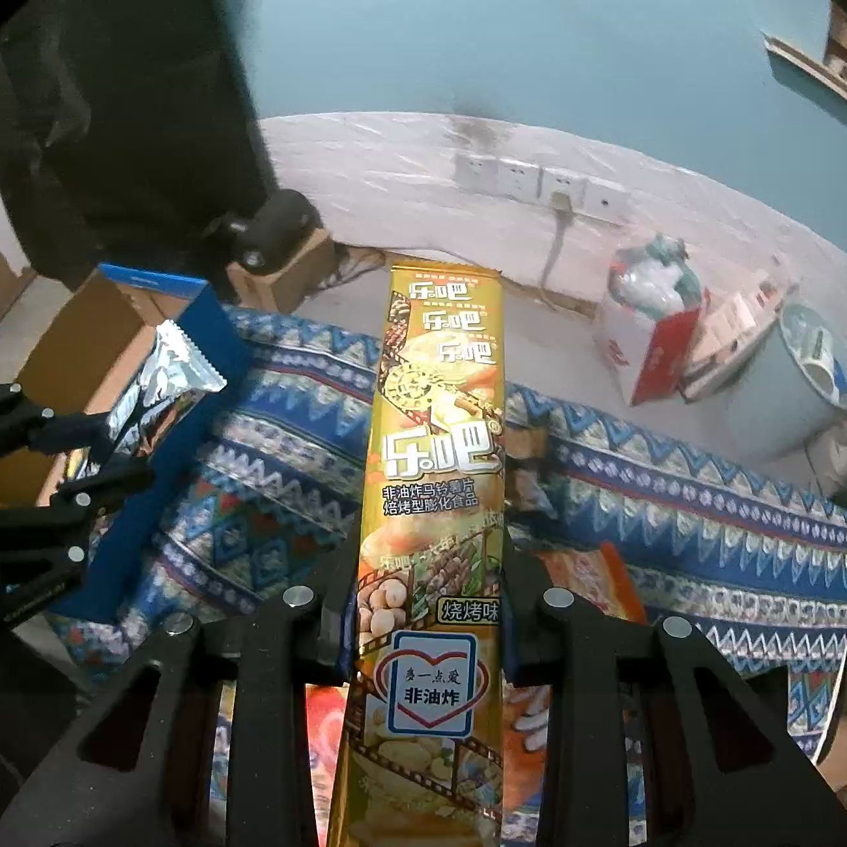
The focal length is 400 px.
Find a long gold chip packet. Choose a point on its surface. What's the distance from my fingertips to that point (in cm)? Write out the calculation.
Where the fingertips would meet: pixel (432, 532), depth: about 12.9 cm
Long gold chip packet: pixel (421, 742), depth: about 6.6 cm
Ahead = object depth - fingertip depth = 6.6 - 12.9 = -6.3 cm
Right of the fingertips: about -0.3 cm
Down from the fingertips: about 3.2 cm
Distance = sqrt(ahead^2 + right^2 + down^2) = sqrt((-6.3)^2 + (-0.3)^2 + 3.2^2) = 7.1 cm
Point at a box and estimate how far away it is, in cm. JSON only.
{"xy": [277, 292], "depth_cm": 85.4}
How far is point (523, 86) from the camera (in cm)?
49.1
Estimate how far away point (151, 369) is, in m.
0.161
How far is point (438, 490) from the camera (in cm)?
9.7
